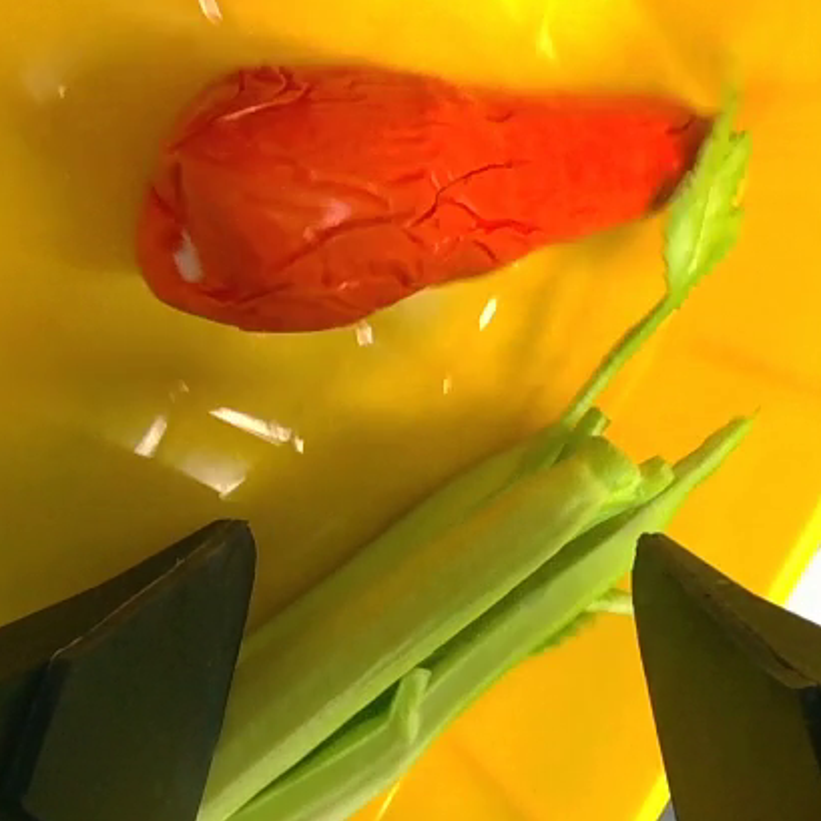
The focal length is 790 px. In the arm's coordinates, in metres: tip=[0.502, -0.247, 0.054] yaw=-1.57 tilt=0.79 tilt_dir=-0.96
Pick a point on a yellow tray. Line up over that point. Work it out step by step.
Yellow tray: pixel (3, 364)
Where the gripper would land: (435, 552)
Offset right in the image ≈ -0.058 m
Offset up in the image ≈ 0.044 m
Image right, in the arm's axes = (cos(yaw), sin(yaw)) = (cos(-1.57), sin(-1.57)) = (0.001, -1.000)
Image up, in the arm's axes = (-sin(yaw), cos(yaw)) = (1.000, 0.001)
Move = offset right · image right + offset up · image up = -0.058 · (0.001, -1.000) + 0.044 · (1.000, 0.001) = (0.044, 0.058) m
New position = tip + move = (0.502, -0.247) + (0.044, 0.058) = (0.546, -0.189) m
Distance to move = √(0.044² + 0.058²) = 0.073 m
Lined up already (within 0.02 m)? 0.073 ≥ 0.02, so no
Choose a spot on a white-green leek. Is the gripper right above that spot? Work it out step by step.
White-green leek: pixel (444, 595)
Where the gripper would land: (435, 552)
Offset right in the image ≈ -0.004 m
Offset up in the image ≈ -0.004 m
Image right, in the arm's axes = (cos(yaw), sin(yaw)) = (cos(-1.57), sin(-1.57)) = (0.001, -1.000)
Image up, in the arm's axes = (-sin(yaw), cos(yaw)) = (1.000, 0.001)
Move = offset right · image right + offset up · image up = -0.004 · (0.001, -1.000) + (-0.004) · (1.000, 0.001) = (-0.004, 0.004) m
New position = tip + move = (0.502, -0.247) + (-0.004, 0.004) = (0.498, -0.243) m
Distance to move = √((-0.004)² + 0.004²) = 0.006 m
Lined up (within 0.02 m)? 0.006 < 0.02, so yes
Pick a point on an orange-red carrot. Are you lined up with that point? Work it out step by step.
Orange-red carrot: pixel (406, 193)
Where the gripper would land: (435, 552)
Offset right in the image ≈ -0.008 m
Offset up in the image ≈ 0.067 m
Image right, in the arm's axes = (cos(yaw), sin(yaw)) = (cos(-1.57), sin(-1.57)) = (0.001, -1.000)
Image up, in the arm's axes = (-sin(yaw), cos(yaw)) = (1.000, 0.001)
Move = offset right · image right + offset up · image up = -0.008 · (0.001, -1.000) + 0.067 · (1.000, 0.001) = (0.067, 0.008) m
New position = tip + move = (0.502, -0.247) + (0.067, 0.008) = (0.569, -0.239) m
Distance to move = √(0.067² + 0.008²) = 0.067 m
Lined up (within 0.02 m)? 0.067 ≥ 0.02, so no
